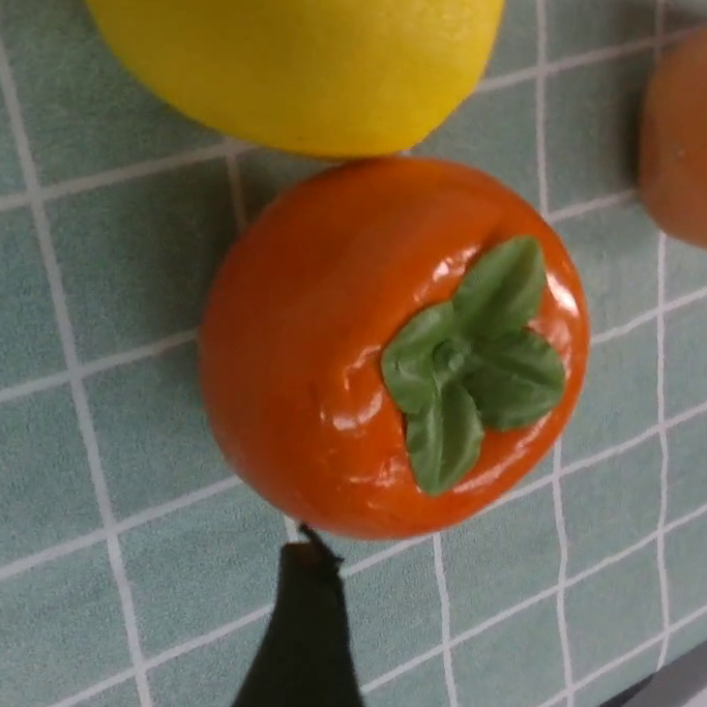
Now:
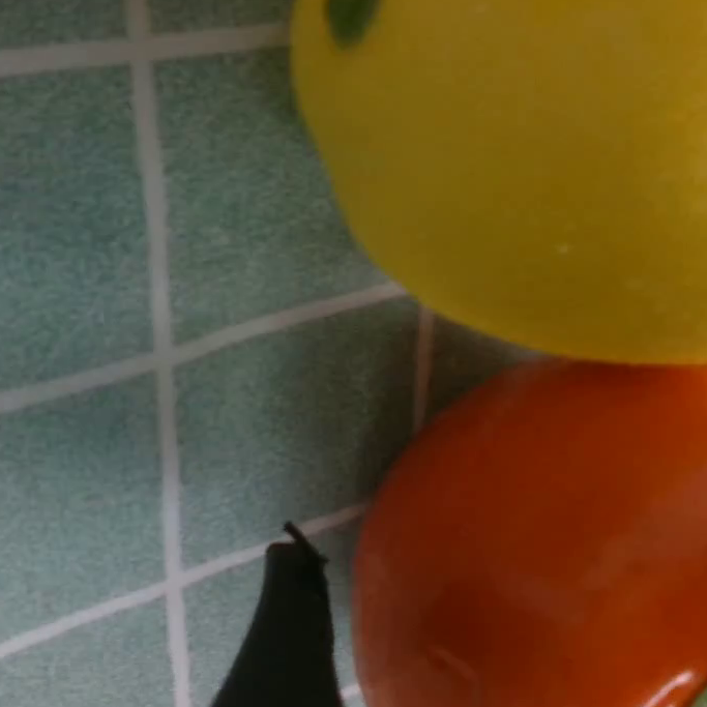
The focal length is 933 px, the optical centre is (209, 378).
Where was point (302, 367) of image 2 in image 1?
[139, 203]
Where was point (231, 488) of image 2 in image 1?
[101, 292]
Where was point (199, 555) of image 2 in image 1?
[86, 343]
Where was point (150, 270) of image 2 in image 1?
[14, 132]
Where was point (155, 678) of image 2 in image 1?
[69, 439]
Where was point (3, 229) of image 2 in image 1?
out of view
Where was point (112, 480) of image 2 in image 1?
[11, 282]
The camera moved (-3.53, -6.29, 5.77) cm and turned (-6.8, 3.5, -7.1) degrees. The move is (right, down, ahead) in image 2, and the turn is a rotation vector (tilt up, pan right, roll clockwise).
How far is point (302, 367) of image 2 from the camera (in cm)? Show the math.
In image 1: (139, 203)
Lens distortion: small
Corrected for the turn = (139, 203) rotated by (6.8, -3.5, 7.1) degrees = (108, 73)
Parallax in y = 73 - 367 = -294 px
Pixels from centre = 73 - 378 = -305 px
Depth = (focal length * move down - pixels from centre * move ahead) / parallax = (933 * (-6.29) - (-305) * 5.77) / (-294) = (-5868.57 - (-1759.85)) / (-294) = -4108.72 / (-294) = 14.0 cm
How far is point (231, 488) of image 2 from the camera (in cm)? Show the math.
In image 1: (101, 292)
Lens distortion: small
Corrected for the turn = (101, 292) rotated by (6.8, -3.5, 7.1) degrees = (59, 161)
Parallax in y = 161 - 488 = -327 px
Pixels from centre = 161 - 378 = -217 px
Depth = (focal length * move down - pixels from centre * move ahead) / parallax = (933 * (-6.29) - (-217) * 5.77) / (-327) = (-5868.57 - (-1252.09)) / (-327) = -4616.48 / (-327) = 14.1 cm
